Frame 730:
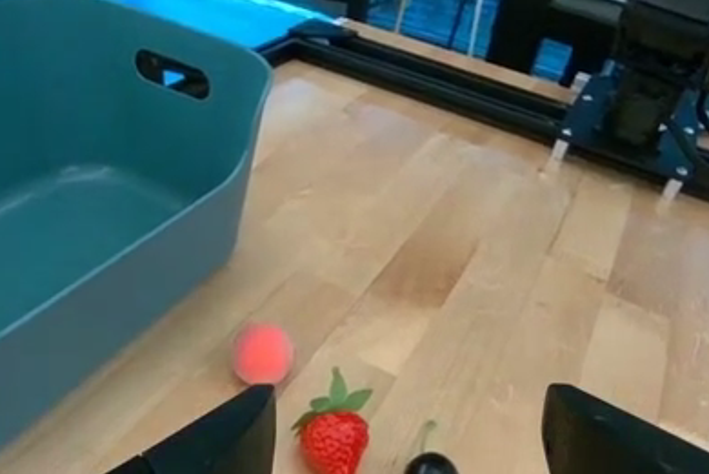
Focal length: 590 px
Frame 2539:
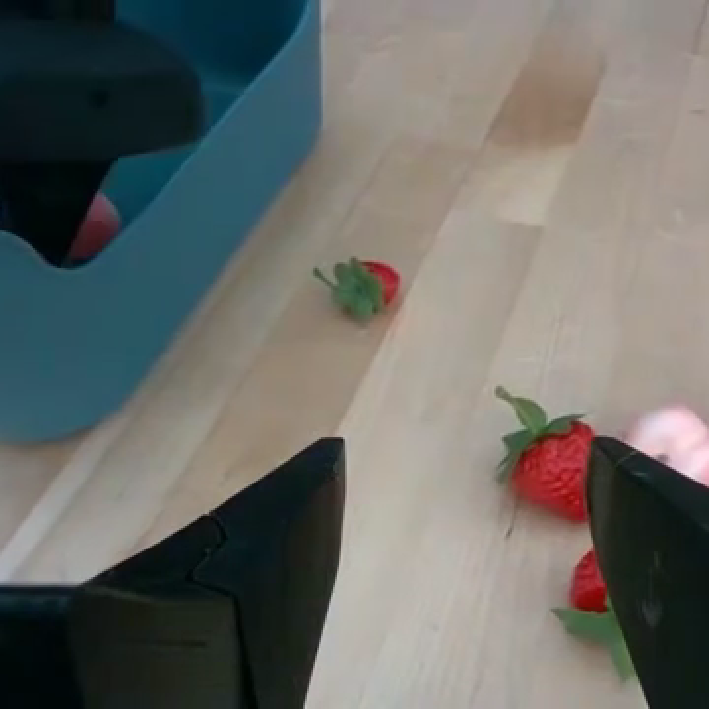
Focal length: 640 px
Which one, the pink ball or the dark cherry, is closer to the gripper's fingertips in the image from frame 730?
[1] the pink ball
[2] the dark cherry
2
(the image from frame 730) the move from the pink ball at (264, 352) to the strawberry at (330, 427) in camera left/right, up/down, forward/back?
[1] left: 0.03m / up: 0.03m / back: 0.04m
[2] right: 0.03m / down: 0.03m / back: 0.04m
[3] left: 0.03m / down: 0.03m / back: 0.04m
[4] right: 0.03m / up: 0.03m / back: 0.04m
2
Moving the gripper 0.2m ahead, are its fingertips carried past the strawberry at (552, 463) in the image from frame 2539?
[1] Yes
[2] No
1
